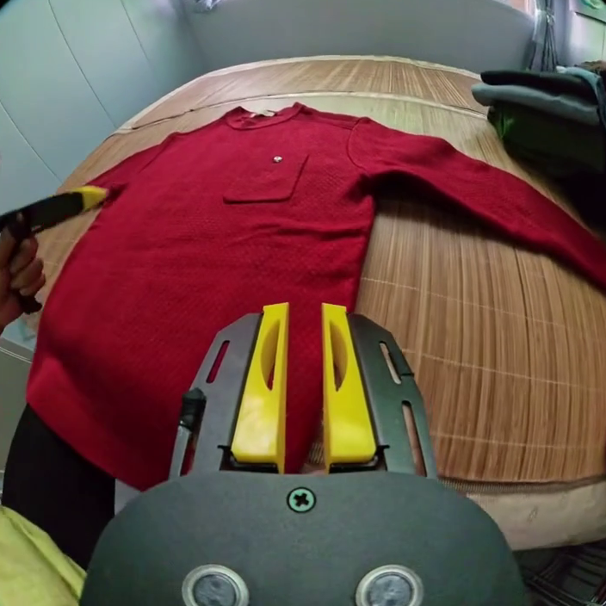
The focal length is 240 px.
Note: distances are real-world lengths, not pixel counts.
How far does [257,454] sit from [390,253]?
0.253 meters

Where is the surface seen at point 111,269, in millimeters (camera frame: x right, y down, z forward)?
(-308, -58, 316)

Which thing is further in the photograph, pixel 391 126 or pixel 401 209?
pixel 391 126

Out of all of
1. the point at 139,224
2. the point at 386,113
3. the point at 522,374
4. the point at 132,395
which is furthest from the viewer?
the point at 386,113

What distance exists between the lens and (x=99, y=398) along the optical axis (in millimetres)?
226

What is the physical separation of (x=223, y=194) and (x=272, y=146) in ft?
0.485

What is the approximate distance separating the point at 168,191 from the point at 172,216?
88 mm

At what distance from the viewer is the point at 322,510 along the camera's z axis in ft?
0.131

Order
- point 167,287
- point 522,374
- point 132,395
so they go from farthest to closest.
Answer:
1. point 167,287
2. point 132,395
3. point 522,374

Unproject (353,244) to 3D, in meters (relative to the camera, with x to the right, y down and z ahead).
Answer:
(0.056, -0.065, 0.262)

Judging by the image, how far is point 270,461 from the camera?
58 millimetres

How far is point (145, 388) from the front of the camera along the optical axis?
0.728 feet

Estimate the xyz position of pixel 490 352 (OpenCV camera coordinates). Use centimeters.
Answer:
(18.7, 4.7, 19.3)

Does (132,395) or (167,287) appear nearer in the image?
(132,395)

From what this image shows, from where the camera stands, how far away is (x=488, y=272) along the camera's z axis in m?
0.233

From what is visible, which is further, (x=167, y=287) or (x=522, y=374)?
(x=167, y=287)

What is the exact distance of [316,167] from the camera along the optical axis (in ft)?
1.117

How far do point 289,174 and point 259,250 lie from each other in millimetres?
151

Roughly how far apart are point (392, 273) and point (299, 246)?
111 millimetres

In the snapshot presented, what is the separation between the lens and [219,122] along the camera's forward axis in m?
0.496

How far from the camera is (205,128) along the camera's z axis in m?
0.500

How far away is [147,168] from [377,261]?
578mm

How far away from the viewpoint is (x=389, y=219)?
28.5cm
